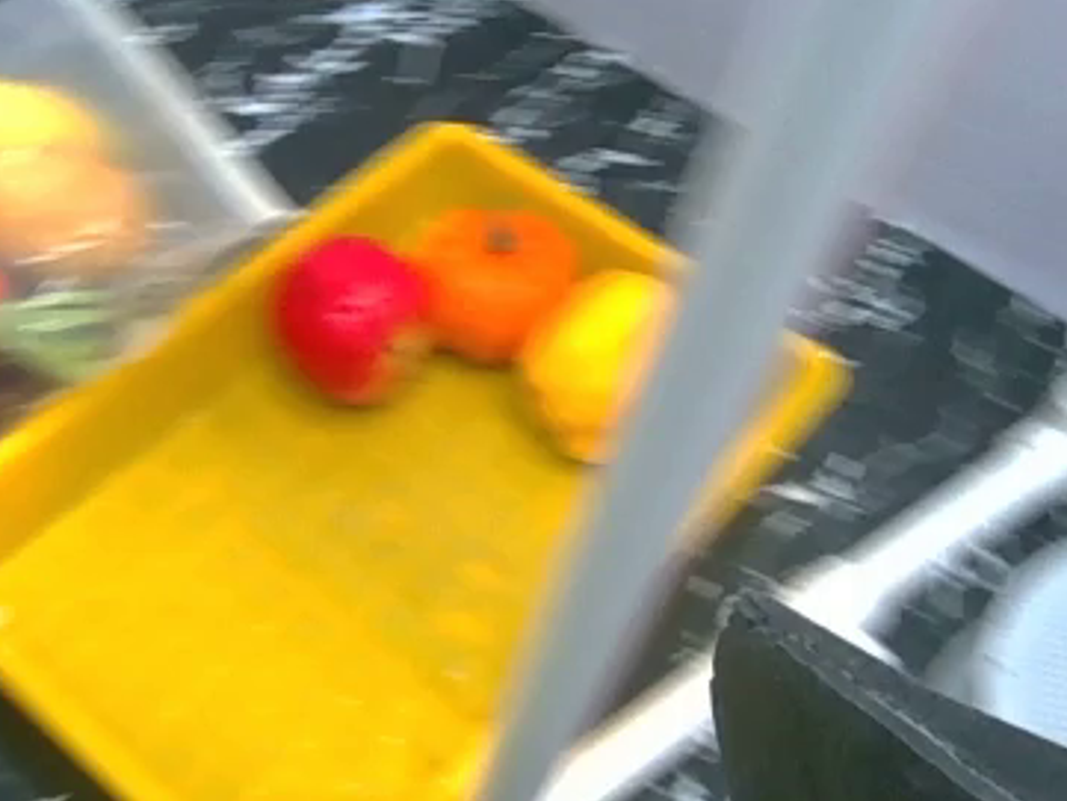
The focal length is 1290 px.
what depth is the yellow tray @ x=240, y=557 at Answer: 58.8 centimetres.
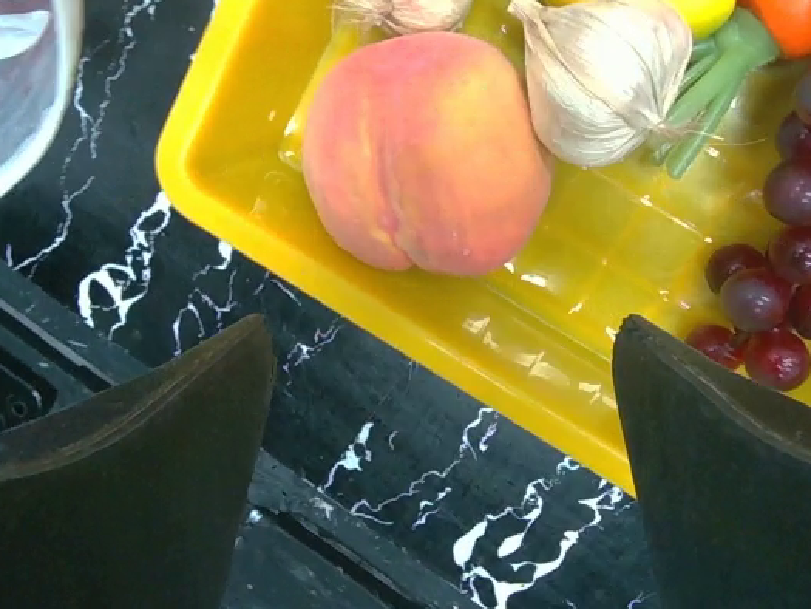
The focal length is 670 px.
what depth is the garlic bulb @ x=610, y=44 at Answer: 17.4 centimetres.
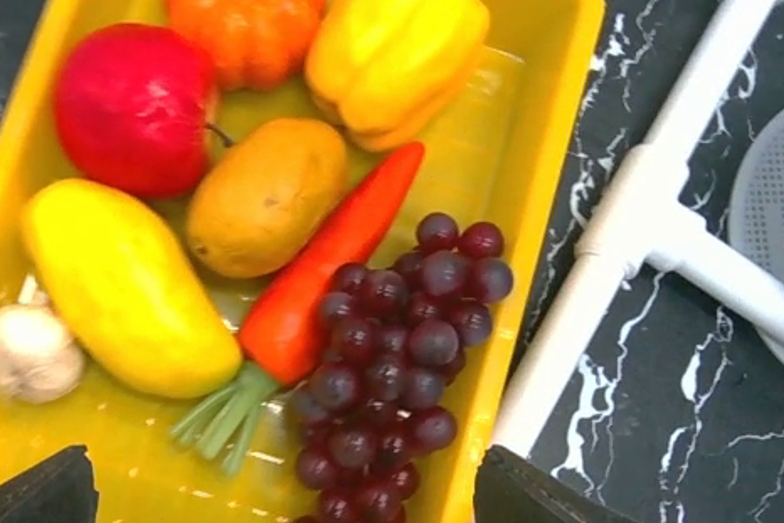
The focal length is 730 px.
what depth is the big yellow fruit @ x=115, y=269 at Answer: 32.1 centimetres.
